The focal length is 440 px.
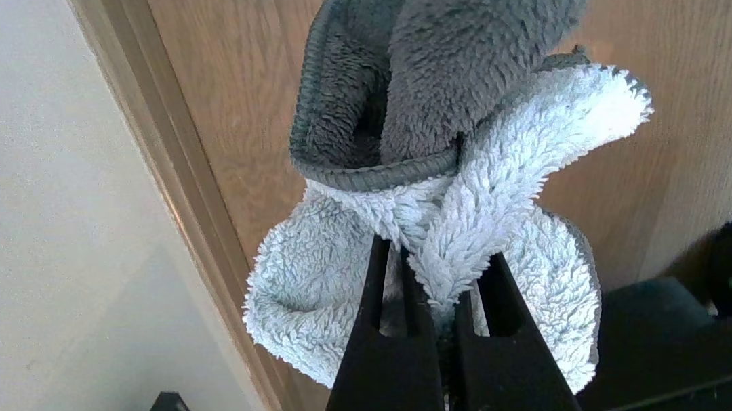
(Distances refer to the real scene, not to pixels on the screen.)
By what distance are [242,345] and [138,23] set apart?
1.299 ft

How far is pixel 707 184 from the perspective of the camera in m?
0.450

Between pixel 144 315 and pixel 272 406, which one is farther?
pixel 272 406

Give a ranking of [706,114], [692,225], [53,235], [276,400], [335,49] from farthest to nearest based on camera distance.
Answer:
1. [276,400]
2. [692,225]
3. [706,114]
4. [53,235]
5. [335,49]

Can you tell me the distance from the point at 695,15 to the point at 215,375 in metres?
0.618

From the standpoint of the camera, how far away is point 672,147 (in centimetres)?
43.3

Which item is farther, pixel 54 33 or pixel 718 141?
pixel 718 141

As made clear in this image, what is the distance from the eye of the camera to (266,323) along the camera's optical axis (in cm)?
13.9

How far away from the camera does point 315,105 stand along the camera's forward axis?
0.115 metres

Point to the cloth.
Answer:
[459, 197]

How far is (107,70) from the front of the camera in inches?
14.75

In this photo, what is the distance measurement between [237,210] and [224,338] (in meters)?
0.163

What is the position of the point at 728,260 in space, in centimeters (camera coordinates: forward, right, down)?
(44.4, 38.4, 5.8)

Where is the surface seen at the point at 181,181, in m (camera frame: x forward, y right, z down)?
(0.454, -0.183, -0.024)

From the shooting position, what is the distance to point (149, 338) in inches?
16.86

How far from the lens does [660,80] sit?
1.307ft

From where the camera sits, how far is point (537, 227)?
12.3 cm

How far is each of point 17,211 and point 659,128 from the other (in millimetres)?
534
